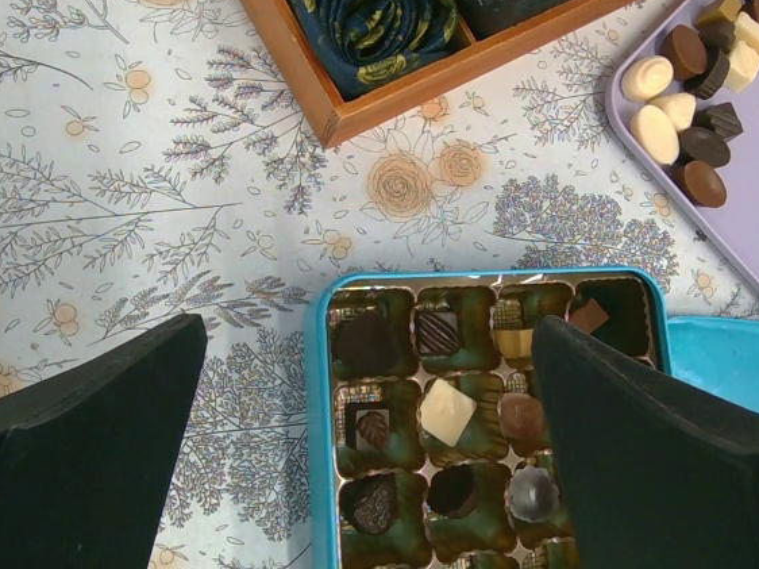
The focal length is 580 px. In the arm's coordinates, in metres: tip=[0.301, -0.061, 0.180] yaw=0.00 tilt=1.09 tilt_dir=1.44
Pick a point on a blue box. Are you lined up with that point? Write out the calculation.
Blue box: pixel (319, 380)
Going straight down, the gripper lands at: (305, 346)
Error right in the image ≈ 0.005 m
Error up in the image ≈ -0.016 m
Image right, in the arm's axes = (cos(yaw), sin(yaw)) = (cos(0.00), sin(0.00)) = (1.000, 0.000)
Image up, in the arm's axes = (-sin(yaw), cos(yaw)) = (0.000, 1.000)
Move = error right · image right + error up · image up = 0.005 · (1.000, 0.000) + (-0.016) · (0.000, 1.000) = (0.005, -0.016) m
Target = tip + move = (0.301, -0.061) + (0.005, -0.016) = (0.306, -0.077) m
Distance to move = √(0.005² + (-0.016)²) = 0.017 m
Lined up (within 0.02 m)? 0.017 < 0.02, so yes
